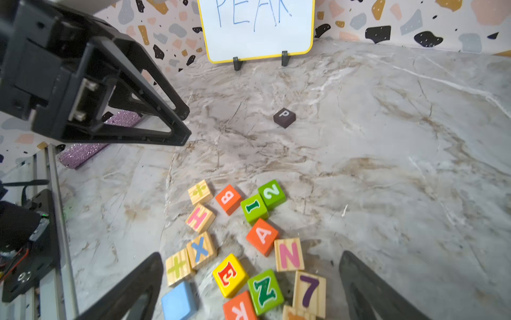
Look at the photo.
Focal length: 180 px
[INFO] fingertips to the blue block seen at (178, 301) along approach axis (m): 0.05
[INFO] end effector lateral offset to the blue block seen at (178, 301) (m): left 0.08
[INFO] up/down move to align with the blue block seen at (178, 301) (tool frame) (m): down 0.13
